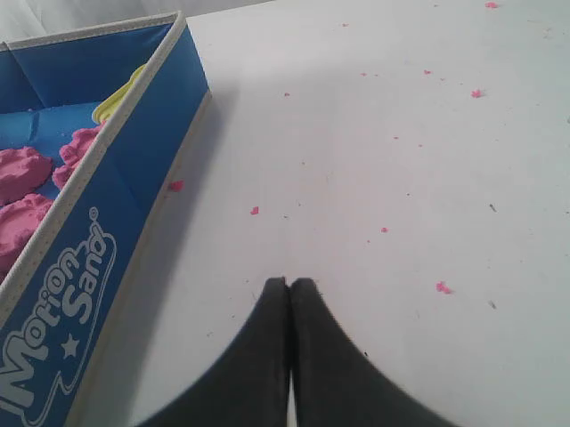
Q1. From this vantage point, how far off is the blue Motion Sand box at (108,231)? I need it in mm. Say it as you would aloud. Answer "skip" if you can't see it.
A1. Two hundred eighty-six millimetres.

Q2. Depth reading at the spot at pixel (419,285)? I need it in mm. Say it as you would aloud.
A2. Two hundred sixty-four millimetres.

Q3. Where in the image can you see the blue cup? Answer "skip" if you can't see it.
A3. skip

